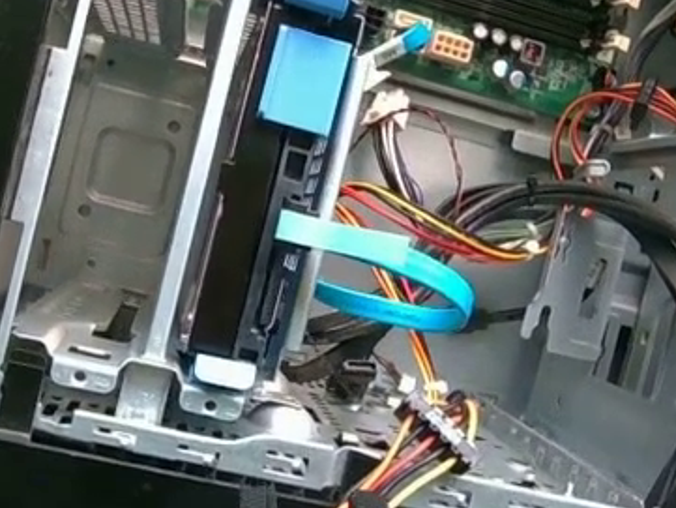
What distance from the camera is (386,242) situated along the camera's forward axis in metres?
0.195

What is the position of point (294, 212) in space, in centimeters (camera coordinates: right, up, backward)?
(-1.2, 1.1, -20.2)

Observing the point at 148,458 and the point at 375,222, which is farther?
the point at 375,222

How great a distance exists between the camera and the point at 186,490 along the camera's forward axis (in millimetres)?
185

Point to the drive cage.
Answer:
(107,152)

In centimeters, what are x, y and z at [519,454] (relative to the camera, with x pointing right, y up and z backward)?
(7.1, -8.0, -30.3)

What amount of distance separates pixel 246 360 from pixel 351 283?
0.160m

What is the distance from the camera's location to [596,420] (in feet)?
1.058

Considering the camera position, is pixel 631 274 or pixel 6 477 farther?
pixel 631 274

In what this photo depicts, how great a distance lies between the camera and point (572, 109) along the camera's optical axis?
0.352 meters

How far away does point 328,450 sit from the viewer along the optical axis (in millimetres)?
198

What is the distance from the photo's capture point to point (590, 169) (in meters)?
0.339

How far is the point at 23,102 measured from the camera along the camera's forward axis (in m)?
0.170

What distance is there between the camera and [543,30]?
1.166 feet

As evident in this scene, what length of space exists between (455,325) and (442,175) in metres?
0.147

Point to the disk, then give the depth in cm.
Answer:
[270, 218], 20.5 cm

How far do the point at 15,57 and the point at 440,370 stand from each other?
0.879 feet

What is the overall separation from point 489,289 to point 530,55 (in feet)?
0.377

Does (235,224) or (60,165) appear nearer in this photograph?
(235,224)
